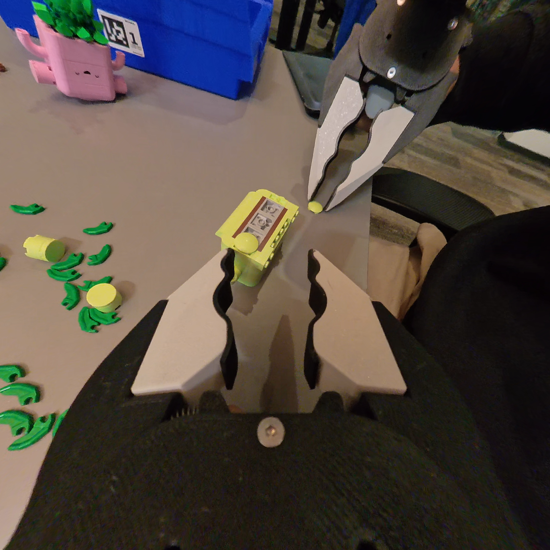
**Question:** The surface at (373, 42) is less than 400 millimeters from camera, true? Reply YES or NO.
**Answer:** YES

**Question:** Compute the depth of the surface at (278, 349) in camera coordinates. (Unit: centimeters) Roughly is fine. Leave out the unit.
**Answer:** 17

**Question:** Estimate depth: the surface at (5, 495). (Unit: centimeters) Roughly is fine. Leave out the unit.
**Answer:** 11

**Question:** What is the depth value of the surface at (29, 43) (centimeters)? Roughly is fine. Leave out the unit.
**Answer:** 19

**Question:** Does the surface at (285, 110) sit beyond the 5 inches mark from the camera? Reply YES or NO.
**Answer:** YES

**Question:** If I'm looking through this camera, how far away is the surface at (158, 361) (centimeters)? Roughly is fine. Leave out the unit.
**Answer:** 7

